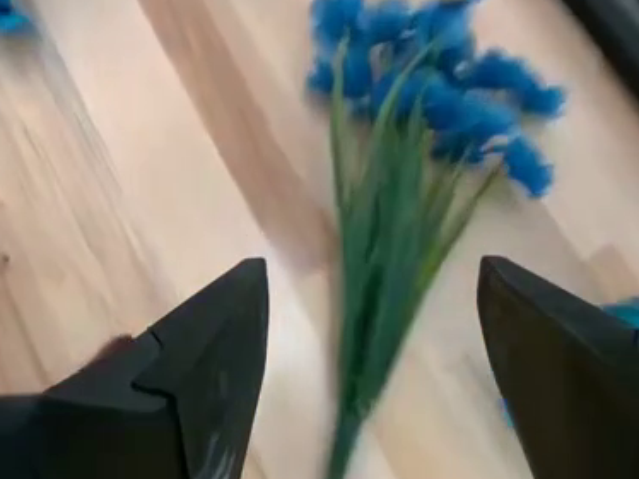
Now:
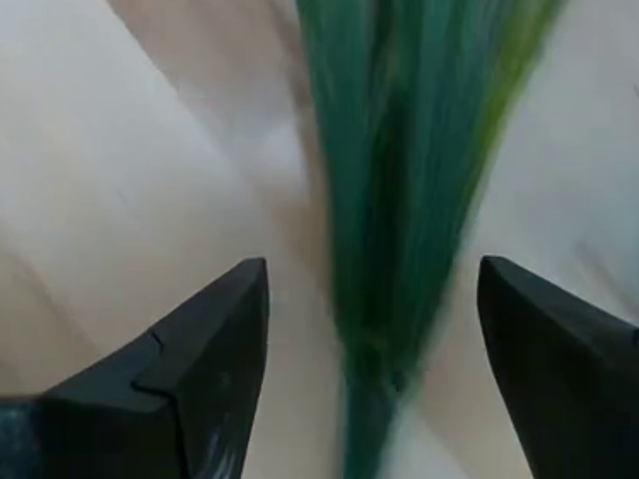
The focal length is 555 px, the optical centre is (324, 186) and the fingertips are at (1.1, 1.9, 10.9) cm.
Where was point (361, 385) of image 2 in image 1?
[345, 406]
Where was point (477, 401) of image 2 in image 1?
[405, 428]
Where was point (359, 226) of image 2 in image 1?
[354, 327]
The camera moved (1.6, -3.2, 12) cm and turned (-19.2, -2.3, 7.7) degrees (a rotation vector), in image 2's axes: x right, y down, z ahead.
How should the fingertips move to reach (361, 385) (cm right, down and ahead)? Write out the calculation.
Same point in image 1: (345, 406)
Lens distortion: small
Corrected for the turn = (345, 406) rotated by (19.2, 2.3, -7.7) degrees = (381, 204)
Parallax in y = 204 − 385 = -181 px
Pixels from centre = 204 − 186 = 18 px
Depth = (focal length × move down − pixels from centre × move ahead) / parallax = (555 × (-3.2) − 18 × 12) / (-181) = (-1776 − 216) / (-181) = -1992 / (-181) = 11.0 cm
Right of the camera = (x − centre x) × depth / focal length = (361 − 324) × 11.0 / 555 = 0.7 cm
Down from the camera = (y − centre y) × depth / focal length = (385 − 186) × 11.0 / 555 = 3.9 cm
From the fingertips = (right, down, depth) − fingertips = (0.7, 3.9, 11.0) − (1.1, 1.9, 10.9) = (-0.4, 2.0, 0.1) cm
If I closed now, would that point be between the fingertips? no
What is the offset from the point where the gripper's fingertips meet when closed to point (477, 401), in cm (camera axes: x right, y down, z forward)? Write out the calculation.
Same point in image 1: (405, 428)
Lens distortion: small
Corrected for the turn = (405, 428) rotated by (19.2, 2.3, -7.7) degrees = (438, 217)
Parallax in y = 217 − 401 = -184 px
Pixels from centre = 217 − 186 = 31 px
Depth = (focal length × move down − pixels from centre × move ahead) / parallax = (555 × (-3.2) − 31 × 12) / (-184) = (-1776 − 372) / (-184) = -2148 / (-184) = 11.7 cm
Right of the camera = (x − centre x) × depth / focal length = (477 − 324) × 11.7 / 555 = 3.2 cm
Down from the camera = (y − centre y) × depth / focal length = (401 − 186) × 11.7 / 555 = 4.5 cm
From the fingertips = (right, down, depth) − fingertips = (3.2, 4.5, 11.7) − (1.1, 1.9, 10.9) = (2.1, 2.6, 0.8) cm
If I closed now, would that point be between the fingertips? no
